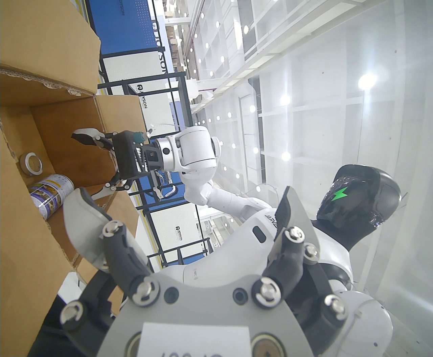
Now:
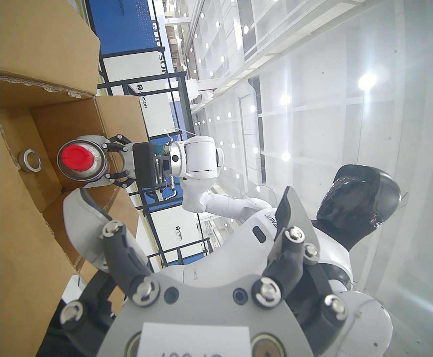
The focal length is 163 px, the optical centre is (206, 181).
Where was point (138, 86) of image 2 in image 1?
[138, 86]
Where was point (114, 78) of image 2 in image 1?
[114, 78]
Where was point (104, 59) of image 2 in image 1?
[104, 59]
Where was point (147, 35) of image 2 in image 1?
[147, 35]
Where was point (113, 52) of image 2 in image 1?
[113, 52]
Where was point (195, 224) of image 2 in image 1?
[195, 224]
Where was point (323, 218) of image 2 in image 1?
[323, 218]
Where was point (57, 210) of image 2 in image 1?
[57, 209]
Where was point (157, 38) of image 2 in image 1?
[157, 38]
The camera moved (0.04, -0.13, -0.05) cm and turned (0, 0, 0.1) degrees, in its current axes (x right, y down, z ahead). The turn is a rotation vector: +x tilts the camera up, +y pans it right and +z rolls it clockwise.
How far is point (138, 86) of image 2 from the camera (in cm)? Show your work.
Same point in image 1: (138, 86)
Lens distortion: small
Without the rotation = (138, 86) rotated by (0, 0, -0.1) degrees = (138, 86)
Shift in x = 138 - 138 = 0 px, too small to triangulate
Depth by eye ≈ 265.4 cm
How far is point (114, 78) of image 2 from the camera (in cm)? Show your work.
Same point in image 1: (114, 78)
Lens distortion: too large to triangulate
Depth by eye ≈ 259.7 cm
